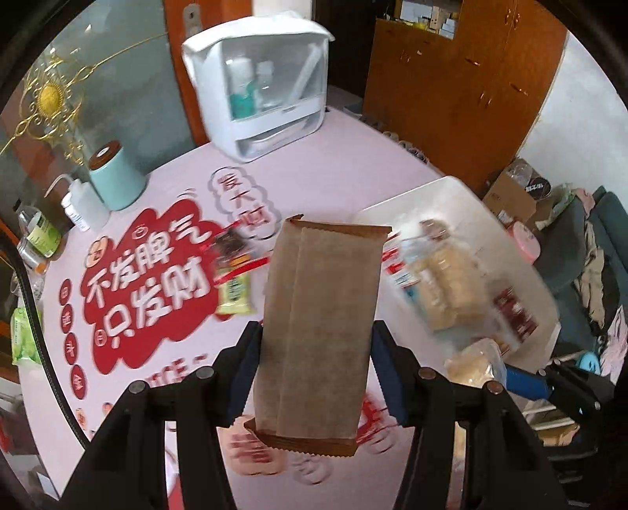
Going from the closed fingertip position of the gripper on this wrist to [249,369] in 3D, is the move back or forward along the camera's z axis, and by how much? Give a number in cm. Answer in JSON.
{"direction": "back", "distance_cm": 3.7}

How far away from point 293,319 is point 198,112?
0.587m

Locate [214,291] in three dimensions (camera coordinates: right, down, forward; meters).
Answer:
(-0.140, 0.037, 0.327)

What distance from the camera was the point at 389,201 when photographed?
1.005 feet

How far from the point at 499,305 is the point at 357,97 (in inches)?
111.79

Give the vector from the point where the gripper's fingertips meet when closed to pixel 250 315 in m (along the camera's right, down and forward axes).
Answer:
(-0.082, 0.032, 0.182)

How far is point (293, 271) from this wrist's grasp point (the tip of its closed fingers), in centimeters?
3.7

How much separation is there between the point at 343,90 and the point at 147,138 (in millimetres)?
2800

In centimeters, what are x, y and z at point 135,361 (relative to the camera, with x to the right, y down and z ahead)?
(-26.1, 14.0, 26.5)

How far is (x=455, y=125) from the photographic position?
1.277 meters

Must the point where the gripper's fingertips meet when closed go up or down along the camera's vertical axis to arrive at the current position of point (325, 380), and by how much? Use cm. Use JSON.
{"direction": "down", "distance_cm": 1.9}

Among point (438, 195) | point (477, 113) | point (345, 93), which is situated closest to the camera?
point (438, 195)

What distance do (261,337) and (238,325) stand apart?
8.39 inches

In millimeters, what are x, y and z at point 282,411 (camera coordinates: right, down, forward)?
(-14, 71, 101)

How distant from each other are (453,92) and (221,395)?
1.889m

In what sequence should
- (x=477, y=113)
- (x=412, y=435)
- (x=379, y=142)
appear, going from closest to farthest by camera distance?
1. (x=412, y=435)
2. (x=379, y=142)
3. (x=477, y=113)

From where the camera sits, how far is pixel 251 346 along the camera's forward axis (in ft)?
0.326

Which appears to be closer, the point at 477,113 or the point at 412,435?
the point at 412,435

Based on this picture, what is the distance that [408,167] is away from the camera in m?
0.484

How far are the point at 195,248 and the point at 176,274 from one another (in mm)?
54

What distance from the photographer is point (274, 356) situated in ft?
0.354

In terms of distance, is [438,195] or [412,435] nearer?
[412,435]

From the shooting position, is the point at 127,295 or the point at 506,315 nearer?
the point at 506,315

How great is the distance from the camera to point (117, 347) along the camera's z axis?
27.0cm

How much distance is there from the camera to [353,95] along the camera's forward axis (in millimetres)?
2291

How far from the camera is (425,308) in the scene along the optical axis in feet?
0.936

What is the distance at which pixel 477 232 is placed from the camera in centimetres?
34.6
